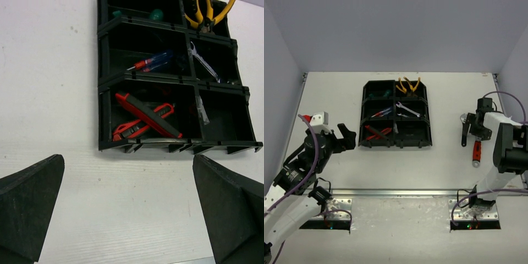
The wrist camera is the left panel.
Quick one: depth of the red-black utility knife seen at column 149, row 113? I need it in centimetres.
38.1
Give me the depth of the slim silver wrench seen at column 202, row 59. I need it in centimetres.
46.9
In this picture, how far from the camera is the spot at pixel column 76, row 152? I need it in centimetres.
37.3
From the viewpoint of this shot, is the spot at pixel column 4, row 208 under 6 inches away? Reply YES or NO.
YES
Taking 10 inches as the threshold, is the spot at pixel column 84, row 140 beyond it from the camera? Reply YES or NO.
YES
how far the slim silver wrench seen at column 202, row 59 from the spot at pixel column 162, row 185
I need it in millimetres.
286
